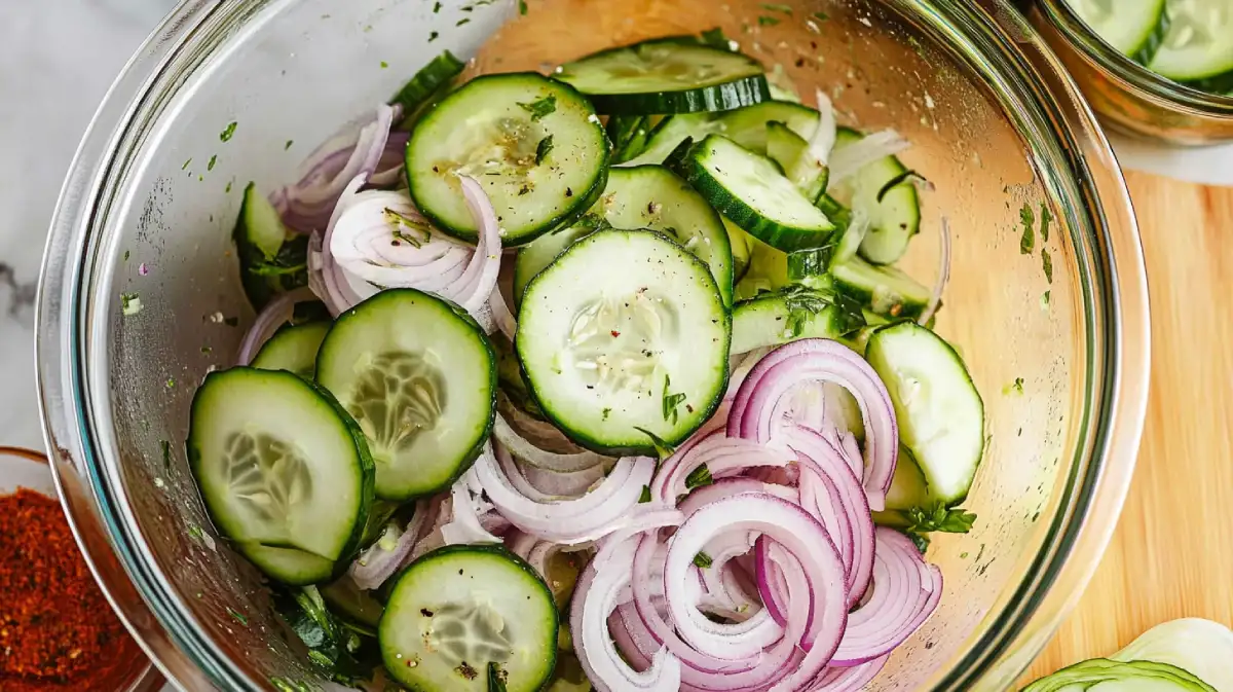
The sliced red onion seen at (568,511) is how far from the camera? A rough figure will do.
34cm
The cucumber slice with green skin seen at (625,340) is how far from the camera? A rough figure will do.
34cm
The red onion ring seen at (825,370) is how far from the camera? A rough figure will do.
35cm
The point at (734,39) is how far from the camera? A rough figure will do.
40cm
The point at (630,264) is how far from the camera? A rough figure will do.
33cm
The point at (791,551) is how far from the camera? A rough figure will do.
34cm
